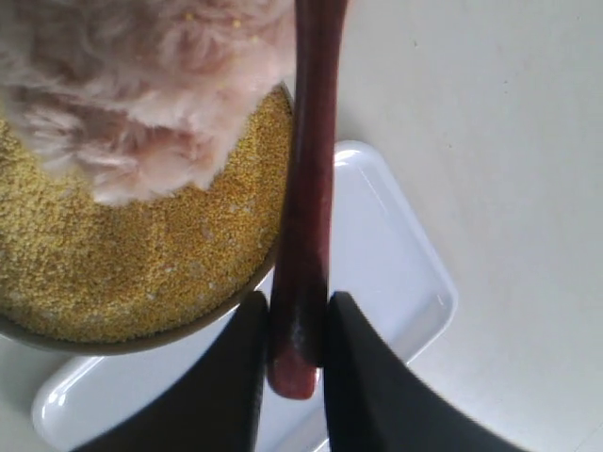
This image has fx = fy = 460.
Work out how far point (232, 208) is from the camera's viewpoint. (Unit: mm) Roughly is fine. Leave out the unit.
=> 214
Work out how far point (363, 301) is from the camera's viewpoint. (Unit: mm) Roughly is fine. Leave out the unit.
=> 344
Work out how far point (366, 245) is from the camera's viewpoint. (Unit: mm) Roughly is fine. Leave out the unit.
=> 329
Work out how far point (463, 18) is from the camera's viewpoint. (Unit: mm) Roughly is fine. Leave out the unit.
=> 307
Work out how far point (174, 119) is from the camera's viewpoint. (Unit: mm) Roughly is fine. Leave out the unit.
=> 122
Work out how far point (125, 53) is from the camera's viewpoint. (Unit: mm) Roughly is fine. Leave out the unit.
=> 102
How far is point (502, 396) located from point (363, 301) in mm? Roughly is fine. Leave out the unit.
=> 219
